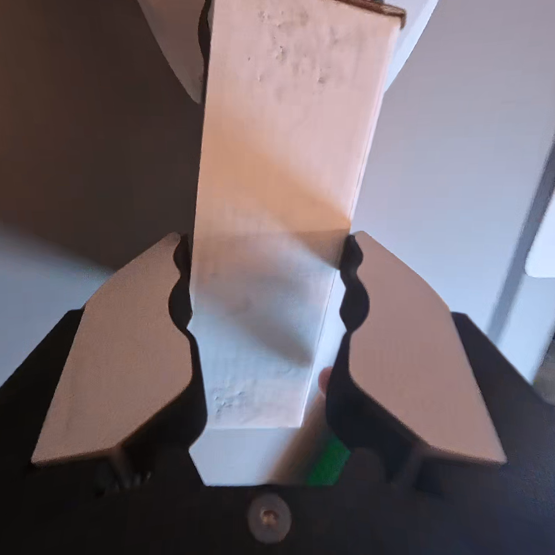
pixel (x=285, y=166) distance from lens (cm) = 11
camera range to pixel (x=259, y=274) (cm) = 12
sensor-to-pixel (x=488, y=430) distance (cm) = 7
